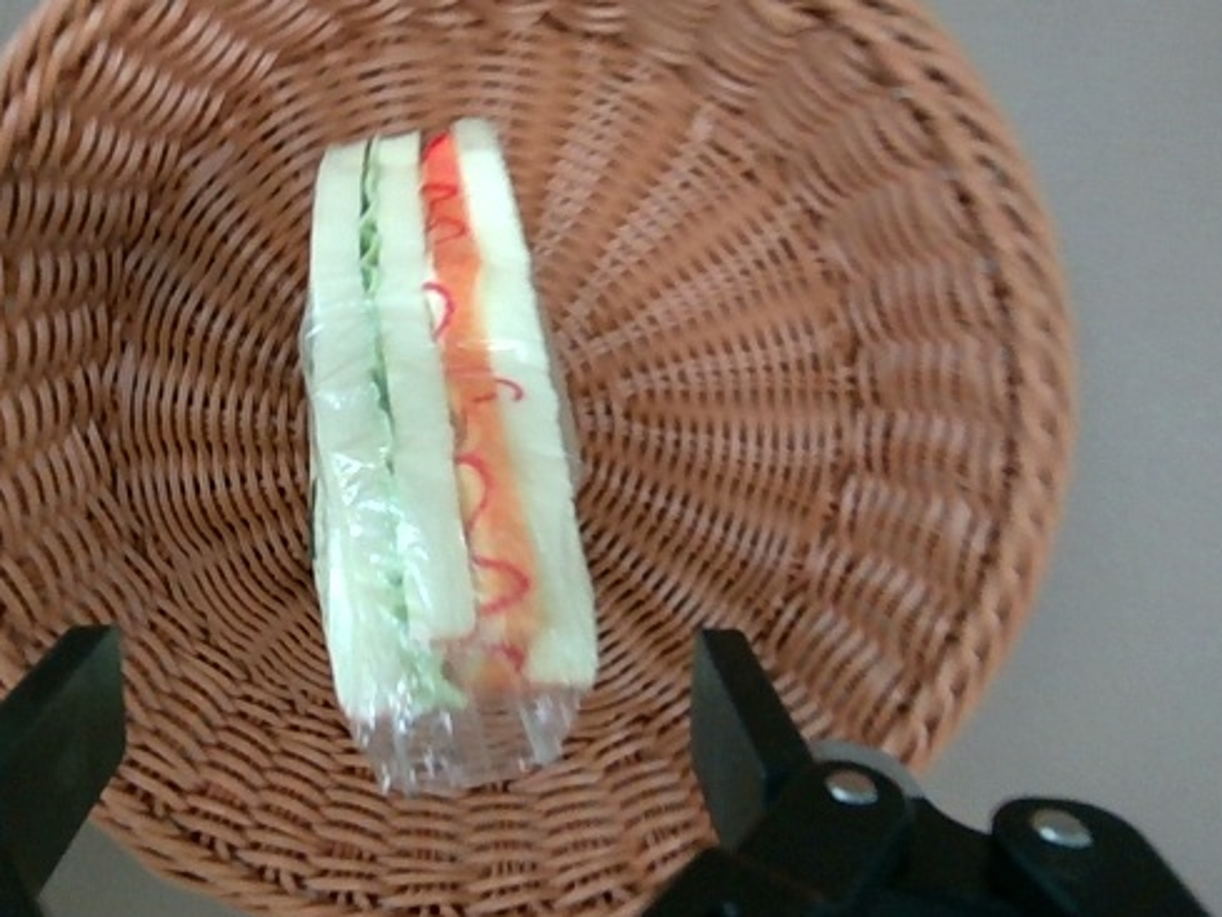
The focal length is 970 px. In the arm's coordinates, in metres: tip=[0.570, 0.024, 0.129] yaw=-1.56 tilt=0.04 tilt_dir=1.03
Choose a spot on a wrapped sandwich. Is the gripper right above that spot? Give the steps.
Wrapped sandwich: pixel (443, 473)
Spot straight below the gripper: (417, 631)
Error right in the image ≈ 0.003 m
Error up in the image ≈ 0.021 m
Image right, in the arm's axes = (cos(yaw), sin(yaw)) = (cos(-1.56), sin(-1.56)) = (0.011, -1.000)
Image up, in the arm's axes = (-sin(yaw), cos(yaw)) = (1.000, 0.011)
Move = error right · image right + error up · image up = 0.003 · (0.011, -1.000) + 0.021 · (1.000, 0.011) = (0.021, -0.003) m
Target = tip + move = (0.570, 0.024) + (0.021, -0.003) = (0.591, 0.021) m
Distance to move = √(0.021² + (-0.003)²) = 0.021 m
Lined up (within 0.02 m)? 0.021 ≥ 0.02, so no
